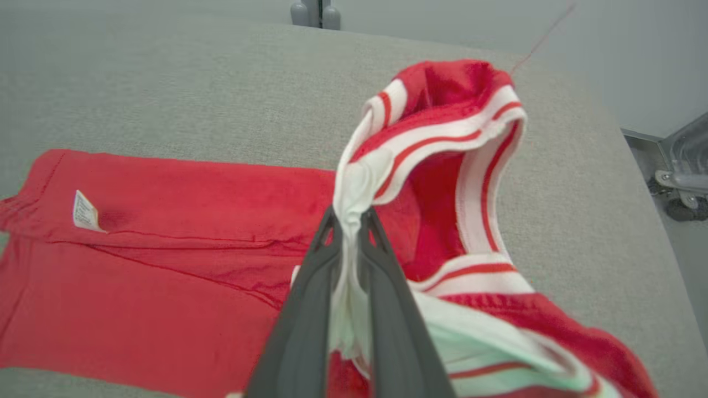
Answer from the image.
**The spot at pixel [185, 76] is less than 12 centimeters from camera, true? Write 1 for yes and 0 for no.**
0

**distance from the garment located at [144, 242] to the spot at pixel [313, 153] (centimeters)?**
approx. 14.6 centimeters

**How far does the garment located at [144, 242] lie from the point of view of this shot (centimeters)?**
approx. 19.5 centimeters

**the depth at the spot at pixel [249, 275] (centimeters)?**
approx. 19.0 centimeters

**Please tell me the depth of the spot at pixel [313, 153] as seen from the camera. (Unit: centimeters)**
approx. 24.1 centimeters

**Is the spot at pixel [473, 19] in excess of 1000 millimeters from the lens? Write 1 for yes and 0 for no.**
0

